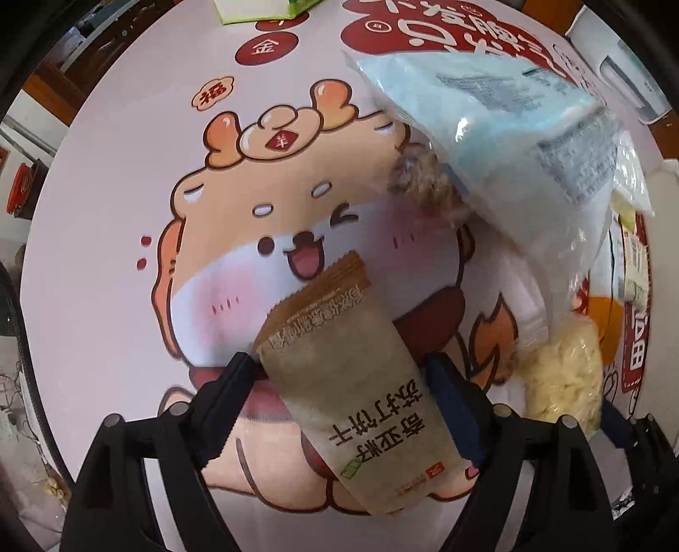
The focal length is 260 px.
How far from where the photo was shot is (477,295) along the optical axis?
12.2 centimetres

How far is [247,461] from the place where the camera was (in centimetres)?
11.3

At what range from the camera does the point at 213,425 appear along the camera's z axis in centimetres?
7.0

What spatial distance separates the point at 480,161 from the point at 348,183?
0.08 metres

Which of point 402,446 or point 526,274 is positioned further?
point 526,274

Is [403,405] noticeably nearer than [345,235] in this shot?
Yes

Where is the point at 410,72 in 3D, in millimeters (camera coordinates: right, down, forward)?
(29, -86, 75)

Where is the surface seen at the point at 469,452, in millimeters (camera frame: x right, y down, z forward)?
(43, 53, 64)

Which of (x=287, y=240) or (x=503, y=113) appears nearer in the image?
(x=503, y=113)

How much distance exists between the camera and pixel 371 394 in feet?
0.34

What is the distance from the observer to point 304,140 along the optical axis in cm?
13.2

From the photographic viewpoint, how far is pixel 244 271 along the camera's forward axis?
124 mm

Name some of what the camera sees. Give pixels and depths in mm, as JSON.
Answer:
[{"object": "tan cracker packet", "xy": [352, 391], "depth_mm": 104}, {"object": "pink cartoon tablecloth", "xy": [127, 255], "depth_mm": 127}]

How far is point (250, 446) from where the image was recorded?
0.11 m

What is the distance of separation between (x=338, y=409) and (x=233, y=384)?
4.5 centimetres

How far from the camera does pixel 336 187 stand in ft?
0.42

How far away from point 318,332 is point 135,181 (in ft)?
0.55

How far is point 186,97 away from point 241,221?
0.14 metres
